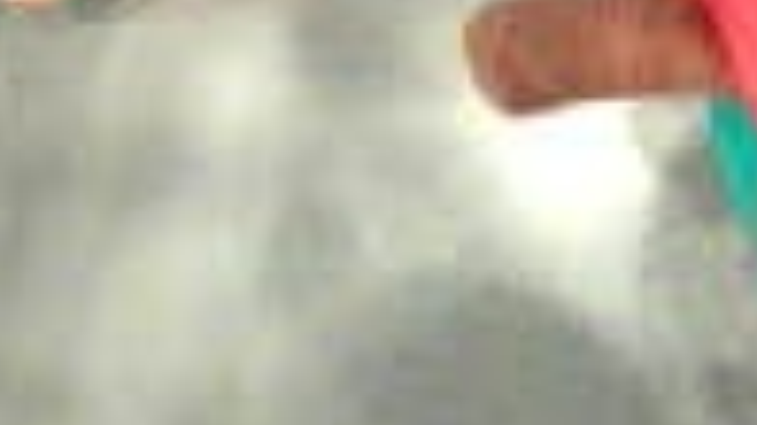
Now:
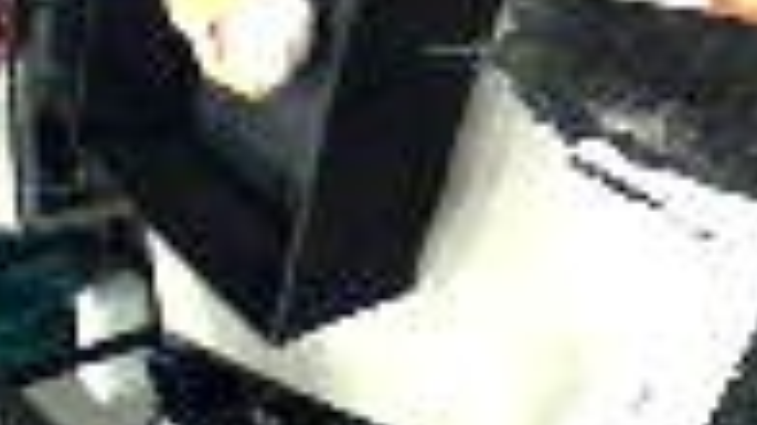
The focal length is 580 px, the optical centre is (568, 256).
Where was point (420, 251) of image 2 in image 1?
out of view
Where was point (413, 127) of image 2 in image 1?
out of view
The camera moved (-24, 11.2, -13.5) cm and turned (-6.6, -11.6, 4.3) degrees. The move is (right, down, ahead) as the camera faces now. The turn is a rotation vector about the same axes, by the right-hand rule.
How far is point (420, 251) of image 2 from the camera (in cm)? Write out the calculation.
Same point in image 1: out of view, so can't triangulate
Depth ≈ 45.7 cm
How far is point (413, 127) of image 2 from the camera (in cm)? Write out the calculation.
Same point in image 1: out of view, so can't triangulate
Depth ≈ 37.1 cm
